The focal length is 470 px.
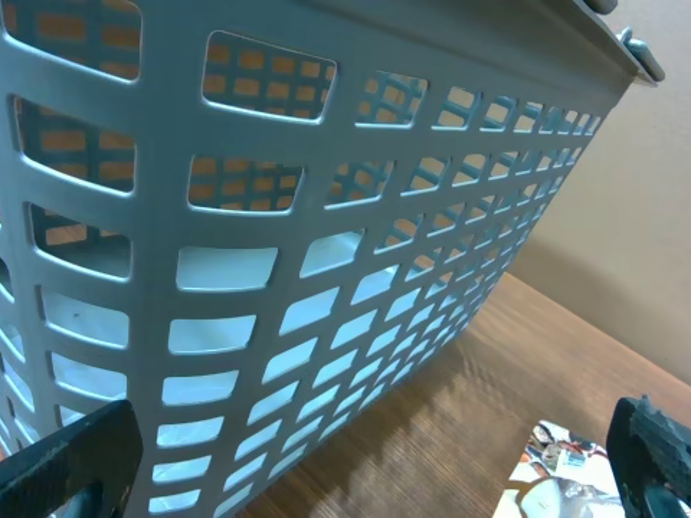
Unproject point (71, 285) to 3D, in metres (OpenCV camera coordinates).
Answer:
(-0.064, 0.006, 0.114)

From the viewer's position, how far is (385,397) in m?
0.369

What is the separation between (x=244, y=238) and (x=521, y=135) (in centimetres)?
14.0

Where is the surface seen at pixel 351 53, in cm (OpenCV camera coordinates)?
(0.2, -4.4, 10.1)

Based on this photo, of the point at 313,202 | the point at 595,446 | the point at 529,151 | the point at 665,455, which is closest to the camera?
the point at 665,455

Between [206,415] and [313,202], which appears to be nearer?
[313,202]

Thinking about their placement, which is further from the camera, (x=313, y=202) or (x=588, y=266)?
(x=588, y=266)

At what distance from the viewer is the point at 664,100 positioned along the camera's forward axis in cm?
49.8

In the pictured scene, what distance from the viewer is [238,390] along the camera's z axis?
0.157m

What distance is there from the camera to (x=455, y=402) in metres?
0.386

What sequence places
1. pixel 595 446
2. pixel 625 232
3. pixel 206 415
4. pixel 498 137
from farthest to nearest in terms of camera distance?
1. pixel 625 232
2. pixel 595 446
3. pixel 498 137
4. pixel 206 415

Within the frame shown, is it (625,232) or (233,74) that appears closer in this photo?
(233,74)

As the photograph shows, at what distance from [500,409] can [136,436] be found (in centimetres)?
35.7

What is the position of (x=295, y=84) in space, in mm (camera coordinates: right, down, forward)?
(-45, -162, 436)

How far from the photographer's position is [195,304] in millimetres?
119

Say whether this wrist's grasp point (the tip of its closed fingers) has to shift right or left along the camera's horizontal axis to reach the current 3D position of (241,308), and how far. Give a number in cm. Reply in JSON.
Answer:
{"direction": "left", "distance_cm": 3.4}

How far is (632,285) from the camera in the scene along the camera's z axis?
55.4cm

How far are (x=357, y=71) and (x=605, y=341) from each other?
22.45 inches

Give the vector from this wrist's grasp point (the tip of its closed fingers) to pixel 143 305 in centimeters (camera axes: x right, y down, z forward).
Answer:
(-5.3, -2.3, 1.8)

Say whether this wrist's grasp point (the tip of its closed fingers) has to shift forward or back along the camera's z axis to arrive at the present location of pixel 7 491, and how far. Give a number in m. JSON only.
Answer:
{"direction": "back", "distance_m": 0.029}

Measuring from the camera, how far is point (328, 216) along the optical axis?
0.424 feet

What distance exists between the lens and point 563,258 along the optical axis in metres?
0.607

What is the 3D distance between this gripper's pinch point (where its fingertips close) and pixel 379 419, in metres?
0.267

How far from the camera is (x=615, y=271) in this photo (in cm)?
56.4

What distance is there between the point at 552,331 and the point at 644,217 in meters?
0.176

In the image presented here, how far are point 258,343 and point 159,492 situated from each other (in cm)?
7.3

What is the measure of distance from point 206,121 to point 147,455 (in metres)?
0.108
